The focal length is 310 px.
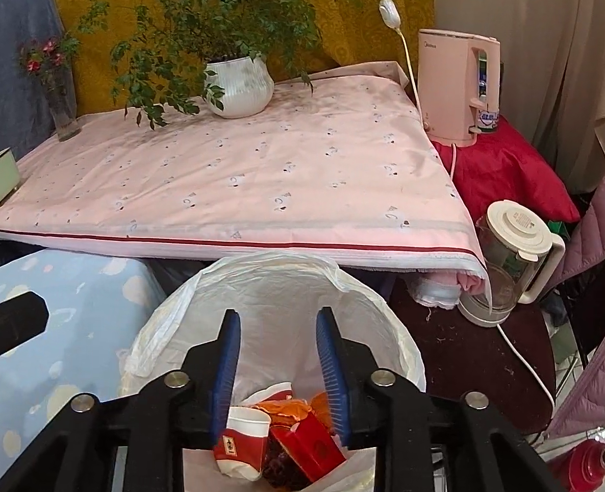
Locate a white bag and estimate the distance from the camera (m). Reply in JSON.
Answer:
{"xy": [184, 322], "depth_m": 0.288}

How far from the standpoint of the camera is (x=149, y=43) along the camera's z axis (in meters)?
0.53

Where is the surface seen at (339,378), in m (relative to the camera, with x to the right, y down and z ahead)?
(0.011, 0.035, 0.080)

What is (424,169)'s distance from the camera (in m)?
0.41

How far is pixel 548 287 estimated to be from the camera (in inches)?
20.48

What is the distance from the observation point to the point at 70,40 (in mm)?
698

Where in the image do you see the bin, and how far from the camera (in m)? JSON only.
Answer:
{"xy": [408, 358], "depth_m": 0.222}

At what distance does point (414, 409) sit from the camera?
0.210ft

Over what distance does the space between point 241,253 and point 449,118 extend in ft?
1.67

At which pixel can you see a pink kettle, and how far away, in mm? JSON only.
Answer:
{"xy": [459, 88], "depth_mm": 517}

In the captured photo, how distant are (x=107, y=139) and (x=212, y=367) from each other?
87.6 centimetres

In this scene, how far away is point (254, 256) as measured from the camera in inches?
12.31

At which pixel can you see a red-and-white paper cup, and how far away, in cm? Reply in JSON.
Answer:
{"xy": [243, 445], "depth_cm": 30.5}

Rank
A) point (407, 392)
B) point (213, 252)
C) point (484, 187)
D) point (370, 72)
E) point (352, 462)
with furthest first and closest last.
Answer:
point (370, 72) > point (484, 187) > point (213, 252) > point (352, 462) > point (407, 392)

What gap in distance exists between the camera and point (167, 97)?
22.53 inches

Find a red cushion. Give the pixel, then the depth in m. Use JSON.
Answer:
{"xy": [505, 174], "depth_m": 0.547}

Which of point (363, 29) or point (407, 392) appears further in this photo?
point (363, 29)

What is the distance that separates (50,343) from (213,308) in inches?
8.27

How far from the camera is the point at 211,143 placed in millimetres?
550

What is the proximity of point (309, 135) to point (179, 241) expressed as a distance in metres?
0.31

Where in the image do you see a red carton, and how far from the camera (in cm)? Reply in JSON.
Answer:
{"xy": [317, 450], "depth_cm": 29.7}

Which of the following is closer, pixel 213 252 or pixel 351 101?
pixel 213 252

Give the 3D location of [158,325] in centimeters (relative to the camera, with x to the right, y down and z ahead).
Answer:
(-13.5, 7.6, 27.2)
